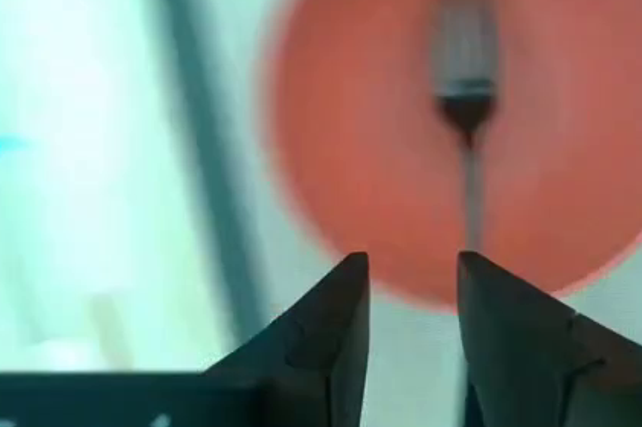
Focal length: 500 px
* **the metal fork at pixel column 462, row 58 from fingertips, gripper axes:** right by 2.9 centimetres, up by 3.7 centimetres, forward by 12.4 centimetres
